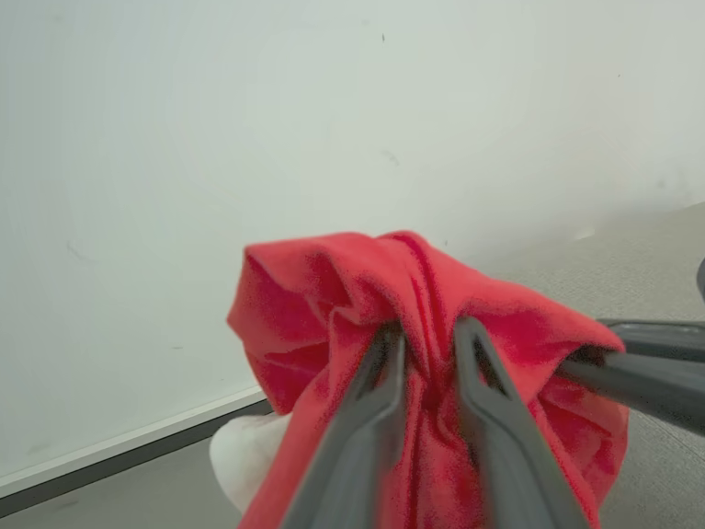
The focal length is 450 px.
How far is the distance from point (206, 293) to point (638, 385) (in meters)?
0.608

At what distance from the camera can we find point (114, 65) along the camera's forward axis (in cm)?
50.8

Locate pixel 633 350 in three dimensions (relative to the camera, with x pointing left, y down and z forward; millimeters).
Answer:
(-99, 30, 144)

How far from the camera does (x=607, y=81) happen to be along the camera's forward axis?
85.7cm

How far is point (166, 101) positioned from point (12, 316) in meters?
0.305

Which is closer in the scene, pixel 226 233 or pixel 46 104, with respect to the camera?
pixel 46 104

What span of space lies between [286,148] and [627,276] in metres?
0.486

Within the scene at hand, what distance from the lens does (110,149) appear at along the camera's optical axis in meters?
0.539

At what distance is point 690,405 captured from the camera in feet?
0.425

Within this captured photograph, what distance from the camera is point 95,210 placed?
556 mm

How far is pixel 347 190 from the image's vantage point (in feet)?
2.302

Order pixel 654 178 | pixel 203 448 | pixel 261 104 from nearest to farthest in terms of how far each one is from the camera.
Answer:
pixel 261 104
pixel 203 448
pixel 654 178

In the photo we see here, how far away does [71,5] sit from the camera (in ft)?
1.549

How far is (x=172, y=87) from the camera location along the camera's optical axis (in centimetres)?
54.0

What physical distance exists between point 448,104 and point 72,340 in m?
0.624

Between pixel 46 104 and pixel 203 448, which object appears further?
pixel 203 448

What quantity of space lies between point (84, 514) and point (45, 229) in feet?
1.390

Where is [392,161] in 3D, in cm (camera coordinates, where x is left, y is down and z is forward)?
(-6.4, -16.1, 71.4)

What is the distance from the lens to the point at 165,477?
0.722 metres

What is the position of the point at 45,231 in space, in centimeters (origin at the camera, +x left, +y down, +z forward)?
(33.6, -3.5, 54.1)

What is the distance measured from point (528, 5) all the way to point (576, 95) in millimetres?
219

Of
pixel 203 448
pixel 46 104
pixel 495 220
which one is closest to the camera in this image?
pixel 46 104

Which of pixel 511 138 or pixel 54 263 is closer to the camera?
pixel 54 263
